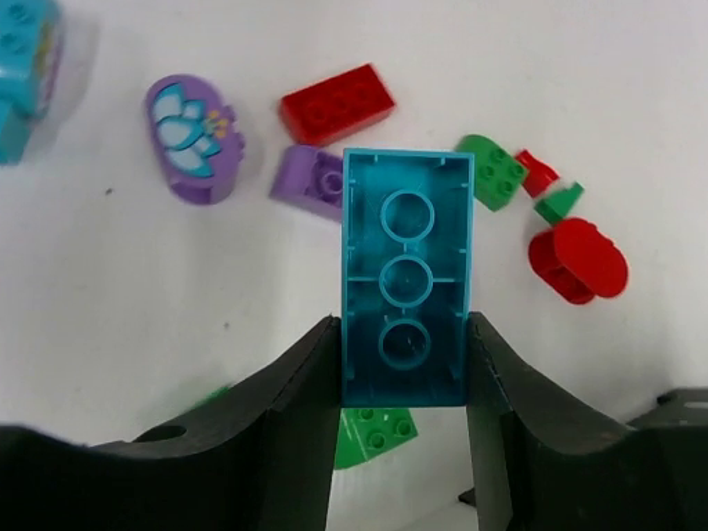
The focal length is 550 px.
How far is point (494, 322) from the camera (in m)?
0.354
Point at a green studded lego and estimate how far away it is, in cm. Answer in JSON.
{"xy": [499, 174], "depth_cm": 35.8}
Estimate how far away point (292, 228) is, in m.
0.318
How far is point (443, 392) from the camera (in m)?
0.136
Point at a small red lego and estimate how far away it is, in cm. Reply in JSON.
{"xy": [325, 112], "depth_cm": 31.7}
